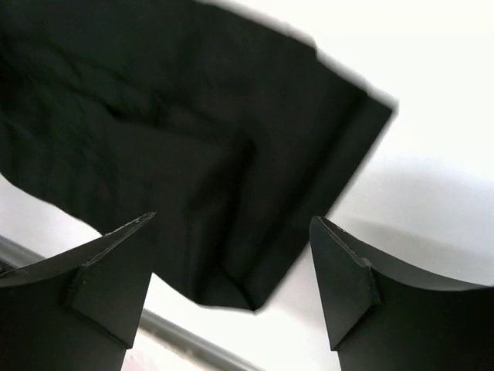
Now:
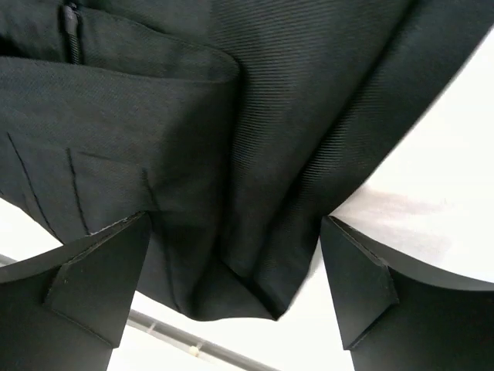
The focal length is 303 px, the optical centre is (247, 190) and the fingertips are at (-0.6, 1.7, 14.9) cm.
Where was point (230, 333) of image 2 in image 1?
[222, 331]
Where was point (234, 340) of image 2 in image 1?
[226, 338]
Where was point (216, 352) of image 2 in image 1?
[206, 356]
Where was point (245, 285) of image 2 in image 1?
[234, 283]
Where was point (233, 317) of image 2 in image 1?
[224, 306]
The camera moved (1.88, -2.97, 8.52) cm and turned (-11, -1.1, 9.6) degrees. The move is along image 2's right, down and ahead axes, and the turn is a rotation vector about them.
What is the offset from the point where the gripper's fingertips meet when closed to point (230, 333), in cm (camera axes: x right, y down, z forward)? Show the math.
In image 1: (222, 331)
Lens distortion: small
With the camera's turn undone = (222, 331) rotated by (11, 1.1, -9.6) degrees = (247, 267)
Shift in y = 267 - 333 = -66 px
Pixels from centre = 267 - 190 = 77 px
Depth = (focal length * move down - pixels from centre * move ahead) / shift = (303 * (-2.97) - 77 * 8.52) / (-66) = (-899.91 - 656.04) / (-66) = -1555.95 / (-66) = 23.6 cm
Right of the camera = (x - centre x) * depth / focal length = (230 - 247) * 23.6 / 303 = -1.3 cm
Down from the camera = (y - centre y) * depth / focal length = (333 - 190) * 23.6 / 303 = 11.1 cm
Offset = (right, down, depth) - fingertips = (-1.3, 11.1, 23.6) - (-0.6, 1.7, 14.9) = (-0.7, 9.4, 8.7) cm
Between the fingers? no
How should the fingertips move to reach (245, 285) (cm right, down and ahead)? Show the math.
In image 1: (234, 283)
Lens distortion: small
With the camera's turn undone = (234, 283) rotated by (11, 1.1, -9.6) degrees = (251, 223)
Shift in y = 223 - 285 = -62 px
Pixels from centre = 223 - 190 = 33 px
Depth = (focal length * move down - pixels from centre * move ahead) / shift = (303 * (-2.97) - 33 * 8.52) / (-62) = (-899.91 - 281.16) / (-62) = -1181.07 / (-62) = 19.0 cm
Right of the camera = (x - centre x) * depth / focal length = (245 - 247) * 19.0 / 303 = -0.1 cm
Down from the camera = (y - centre y) * depth / focal length = (285 - 190) * 19.0 / 303 = 6.0 cm
Offset = (right, down, depth) - fingertips = (-0.1, 6.0, 19.0) - (-0.6, 1.7, 14.9) = (0.5, 4.3, 4.1) cm
Between the fingers? no
